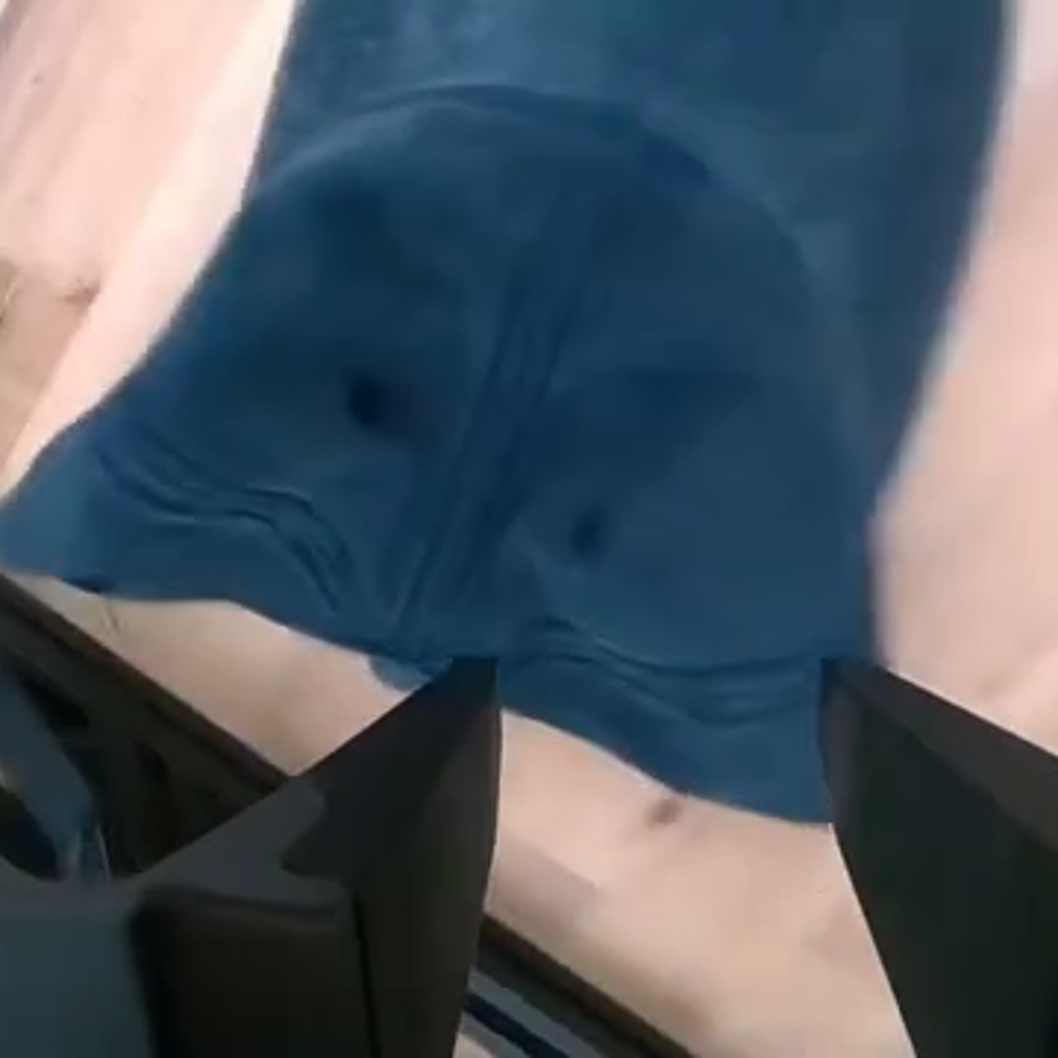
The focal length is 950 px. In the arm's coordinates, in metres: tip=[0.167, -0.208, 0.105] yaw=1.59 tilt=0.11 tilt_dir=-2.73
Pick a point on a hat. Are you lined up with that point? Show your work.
Hat: at (512, 412)
Spot straight below the gripper: (647, 514)
Gap right in the picture ≈ -0.029 m
Gap up in the picture ≈ 0.023 m
Picture right, in the arm's axes = (cos(yaw), sin(yaw)) = (cos(1.59), sin(1.59)) = (-0.019, 1.000)
Picture up, in the arm's axes = (-sin(yaw), cos(yaw)) = (-1.000, -0.019)
Move = gap right · picture right + gap up · picture up = -0.029 · (-0.019, 1.000) + 0.023 · (-1.000, -0.019) = (-0.022, -0.029) m
Target = tip + move = (0.167, -0.208) + (-0.022, -0.029) = (0.145, -0.237) m
Length of the move = √((-0.022)² + (-0.029)²) = 0.036 m
Lined up (within 0.02 m)? 0.036 ≥ 0.02, so no
